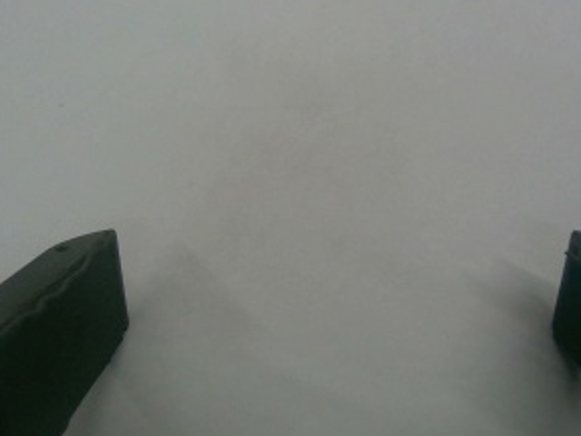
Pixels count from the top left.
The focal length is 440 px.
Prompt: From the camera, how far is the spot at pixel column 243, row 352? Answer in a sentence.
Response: The camera is separated from the spot at pixel column 243, row 352 by 9.4 centimetres.

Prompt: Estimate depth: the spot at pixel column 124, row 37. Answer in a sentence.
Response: The z-distance from the camera to the spot at pixel column 124, row 37 is 13.8 centimetres.

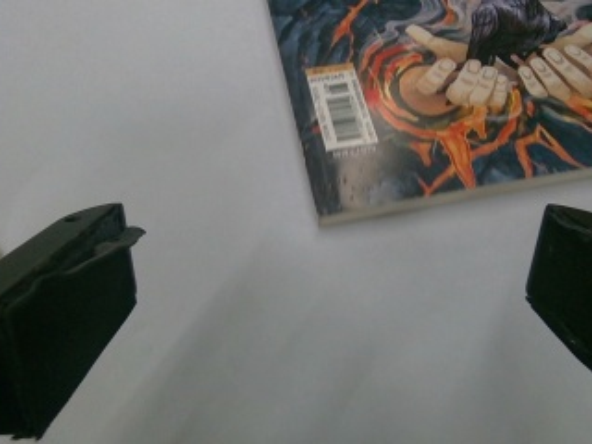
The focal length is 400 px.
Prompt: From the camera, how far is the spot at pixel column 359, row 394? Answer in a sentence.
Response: The camera is separated from the spot at pixel column 359, row 394 by 12.4 centimetres.

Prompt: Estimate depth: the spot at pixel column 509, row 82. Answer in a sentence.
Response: The z-distance from the camera to the spot at pixel column 509, row 82 is 16.1 centimetres.

